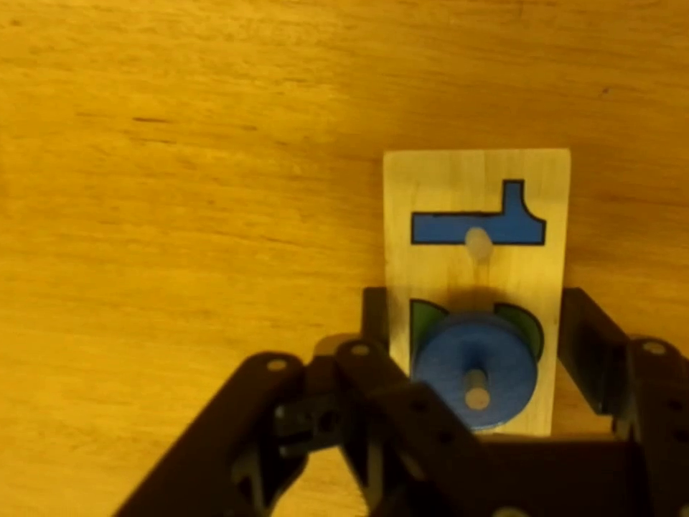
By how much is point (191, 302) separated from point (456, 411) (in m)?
0.098

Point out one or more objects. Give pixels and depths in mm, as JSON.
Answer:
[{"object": "rack", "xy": [426, 268], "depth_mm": 150}, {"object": "end peg", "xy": [479, 246], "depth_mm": 146}]

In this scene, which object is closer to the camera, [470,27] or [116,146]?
[470,27]

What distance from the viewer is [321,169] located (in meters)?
0.167

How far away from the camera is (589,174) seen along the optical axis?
0.155 meters

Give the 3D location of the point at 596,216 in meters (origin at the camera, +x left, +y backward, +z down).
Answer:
(-0.078, -0.158, -0.013)

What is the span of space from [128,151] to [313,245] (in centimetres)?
6.6

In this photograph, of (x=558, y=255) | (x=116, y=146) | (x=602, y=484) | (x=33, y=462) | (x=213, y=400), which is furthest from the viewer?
(x=33, y=462)

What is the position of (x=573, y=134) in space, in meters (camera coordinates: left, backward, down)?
(-0.068, -0.153, -0.037)

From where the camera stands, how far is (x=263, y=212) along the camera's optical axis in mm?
174

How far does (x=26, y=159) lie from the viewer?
182 mm

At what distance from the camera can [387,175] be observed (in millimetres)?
149

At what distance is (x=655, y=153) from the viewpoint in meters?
0.151

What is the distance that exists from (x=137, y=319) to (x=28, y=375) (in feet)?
0.170

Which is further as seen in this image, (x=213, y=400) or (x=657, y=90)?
(x=657, y=90)

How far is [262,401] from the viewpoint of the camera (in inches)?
4.05

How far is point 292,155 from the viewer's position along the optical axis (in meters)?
0.168

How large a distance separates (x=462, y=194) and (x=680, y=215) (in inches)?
2.79
